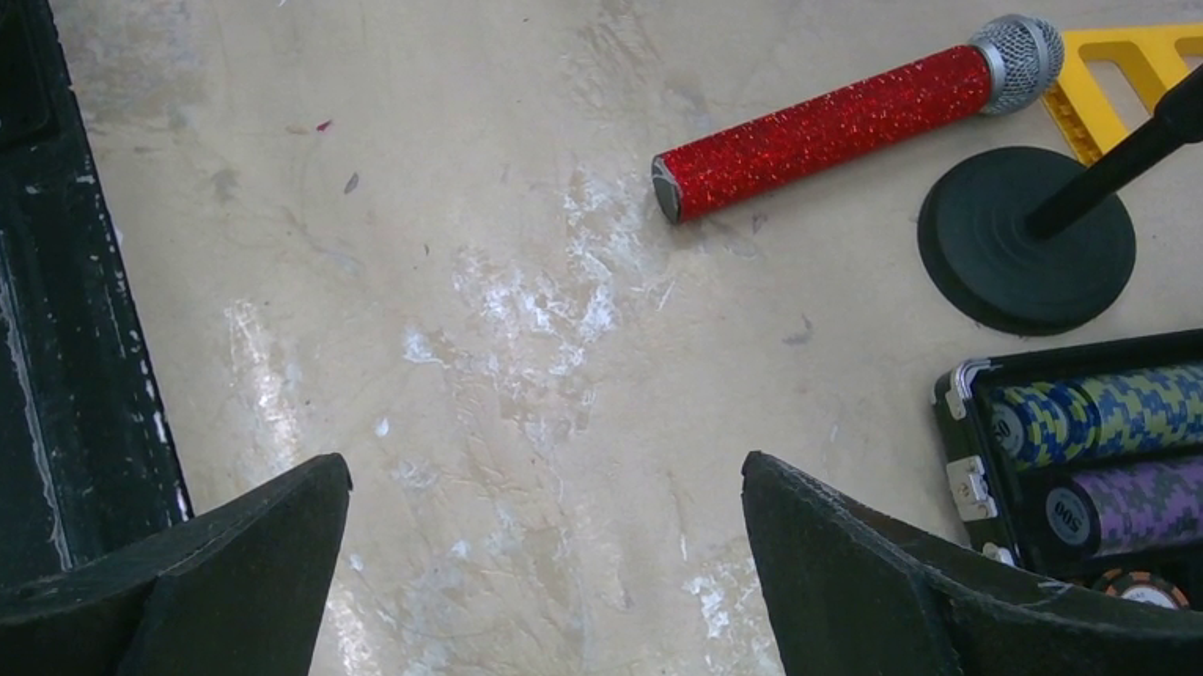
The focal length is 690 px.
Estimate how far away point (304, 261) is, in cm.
39.2
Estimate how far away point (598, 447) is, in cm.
35.7
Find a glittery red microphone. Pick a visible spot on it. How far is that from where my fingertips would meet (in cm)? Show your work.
Where the fingertips would meet: at (540, 507), depth ≈ 14.8 cm
Glittery red microphone: at (988, 77), depth ≈ 36.3 cm
Ahead = object depth - fingertip depth = 36.3 - 14.8 = 21.5 cm
Right of the fingertips ≈ 23.9 cm
Down from the fingertips ≈ -19.3 cm
Total distance = √(ahead² + right² + down²) = √(21.5² + 23.9² + (-19.3)²) = 37.5 cm
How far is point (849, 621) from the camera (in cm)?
9.6
